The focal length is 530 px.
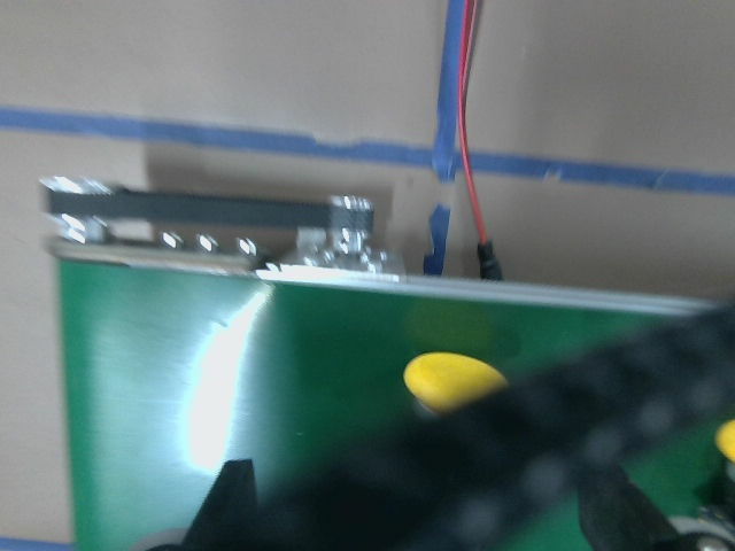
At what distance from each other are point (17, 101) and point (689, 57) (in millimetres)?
318

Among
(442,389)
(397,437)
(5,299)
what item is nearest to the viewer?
(397,437)

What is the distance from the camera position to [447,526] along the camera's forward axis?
144mm

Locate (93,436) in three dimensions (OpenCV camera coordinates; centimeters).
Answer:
(-11.2, 6.4, 21.5)

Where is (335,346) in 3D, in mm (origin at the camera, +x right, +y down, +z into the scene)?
(-13, 26, 205)

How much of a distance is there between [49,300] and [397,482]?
0.721 ft

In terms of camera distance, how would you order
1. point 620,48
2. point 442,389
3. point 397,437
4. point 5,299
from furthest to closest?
point 5,299, point 620,48, point 442,389, point 397,437

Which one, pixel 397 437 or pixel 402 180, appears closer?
pixel 397 437

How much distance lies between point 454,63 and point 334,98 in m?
0.058

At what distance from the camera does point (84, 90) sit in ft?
0.829

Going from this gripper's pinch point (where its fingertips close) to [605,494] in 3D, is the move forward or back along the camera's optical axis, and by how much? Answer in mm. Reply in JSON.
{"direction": "back", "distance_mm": 33}

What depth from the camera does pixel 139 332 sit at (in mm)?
204

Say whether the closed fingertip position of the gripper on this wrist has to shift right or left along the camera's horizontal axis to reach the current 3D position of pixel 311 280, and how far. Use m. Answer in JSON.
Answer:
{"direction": "left", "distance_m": 0.034}

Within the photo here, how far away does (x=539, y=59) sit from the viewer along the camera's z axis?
0.247 m

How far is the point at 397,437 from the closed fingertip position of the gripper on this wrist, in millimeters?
10

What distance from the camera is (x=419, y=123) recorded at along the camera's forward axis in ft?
0.833

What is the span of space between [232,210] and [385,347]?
0.080 m

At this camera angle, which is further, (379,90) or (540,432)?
(379,90)

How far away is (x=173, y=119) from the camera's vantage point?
0.255 meters

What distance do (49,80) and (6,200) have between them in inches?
2.51

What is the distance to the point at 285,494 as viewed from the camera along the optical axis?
5.99 inches

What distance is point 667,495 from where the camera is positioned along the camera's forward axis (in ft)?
0.716

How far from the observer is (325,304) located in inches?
7.89

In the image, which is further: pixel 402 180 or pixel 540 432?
pixel 402 180

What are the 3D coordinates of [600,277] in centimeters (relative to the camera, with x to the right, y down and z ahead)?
(11.6, 0.0, 27.0)

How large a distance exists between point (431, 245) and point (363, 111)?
0.237ft

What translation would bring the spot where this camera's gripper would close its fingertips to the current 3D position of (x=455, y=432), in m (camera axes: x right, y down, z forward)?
(0.014, -0.010, 0.004)
